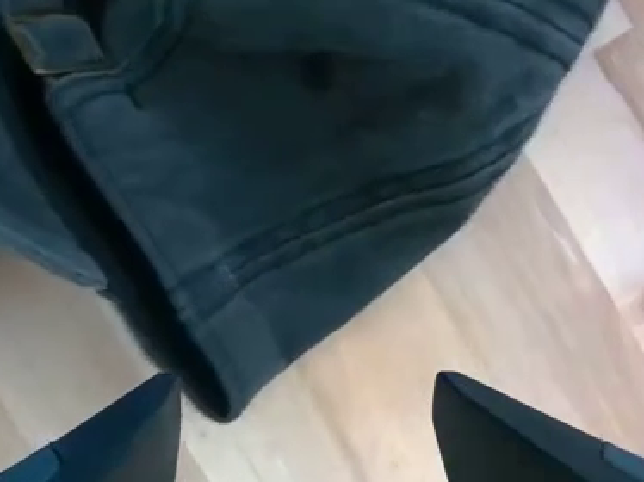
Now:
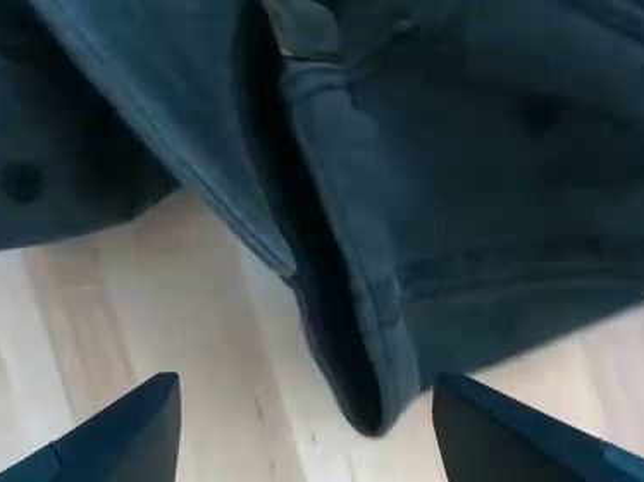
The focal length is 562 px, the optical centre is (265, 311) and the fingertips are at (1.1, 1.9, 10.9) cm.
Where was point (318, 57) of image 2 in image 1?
[79, 68]
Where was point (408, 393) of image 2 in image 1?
[261, 371]
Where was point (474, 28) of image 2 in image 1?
[212, 6]
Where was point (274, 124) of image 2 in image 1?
[55, 144]
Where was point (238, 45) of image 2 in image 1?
out of view
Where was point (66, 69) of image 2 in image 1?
out of view
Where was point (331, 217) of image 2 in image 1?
[126, 220]
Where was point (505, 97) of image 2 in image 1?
[284, 64]
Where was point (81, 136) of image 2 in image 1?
out of view
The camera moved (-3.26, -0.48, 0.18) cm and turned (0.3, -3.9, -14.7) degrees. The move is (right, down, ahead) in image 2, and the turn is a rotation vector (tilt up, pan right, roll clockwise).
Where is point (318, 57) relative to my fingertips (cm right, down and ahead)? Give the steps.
In image 1: (79, 68)
Lens distortion: small
Without the rotation = (79, 68) rotated by (-0.3, 3.9, 14.7) degrees = (186, 42)
Shift in x = 186 - 318 = -132 px
Pixels from centre = 186 - 265 = -79 px
Depth = (focal length * move right - pixels from centre * move ahead) / shift = (562 * (-3.26) - (-79) * 0.18) / (-132) = (-1832.12 - (-14.22)) / (-132) = -1817.9 / (-132) = 13.8 cm
Right of the camera = (x - centre x) * depth / focal length = (318 - 265) * 13.8 / 562 = 1.3 cm
Down from the camera = (y - centre y) * depth / focal length = (57 - 311) * 13.8 / 562 = -6.2 cm
Offset = (right, down, depth) - fingertips = (1.3, -6.2, 13.8) - (1.1, 1.9, 10.9) = (0.2, -8.1, 2.9) cm
Between the fingers? no
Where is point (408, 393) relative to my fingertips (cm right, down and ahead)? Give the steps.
In image 1: (261, 371)
Lens distortion: small
Without the rotation = (261, 371) rotated by (-0.3, 3.9, 14.7) degrees = (283, 376)
Shift in x = 283 - 408 = -125 px
Pixels from centre = 283 - 265 = 18 px
Depth = (focal length * move right - pixels from centre * move ahead) / shift = (562 * (-3.26) - 18 * 0.18) / (-125) = (-1832.12 - 3.24) / (-125) = -1835.36 / (-125) = 14.7 cm
Right of the camera = (x - centre x) * depth / focal length = (408 - 265) * 14.7 / 562 = 3.7 cm
Down from the camera = (y - centre y) * depth / focal length = (393 - 311) * 14.7 / 562 = 2.1 cm
Offset = (right, down, depth) - fingertips = (3.7, 2.1, 14.7) - (1.1, 1.9, 10.9) = (2.6, 0.2, 3.8) cm
Between the fingers? no
